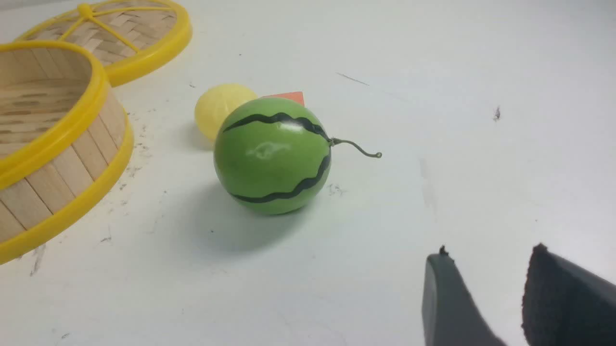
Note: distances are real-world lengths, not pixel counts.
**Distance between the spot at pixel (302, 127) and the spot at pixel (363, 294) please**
They're about 104 millimetres apart.

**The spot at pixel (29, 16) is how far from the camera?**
It's roughly 655 millimetres from the lens.

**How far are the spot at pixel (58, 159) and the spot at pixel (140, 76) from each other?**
My estimate is 203 millimetres.

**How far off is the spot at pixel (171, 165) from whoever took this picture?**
I'd say 356 millimetres.

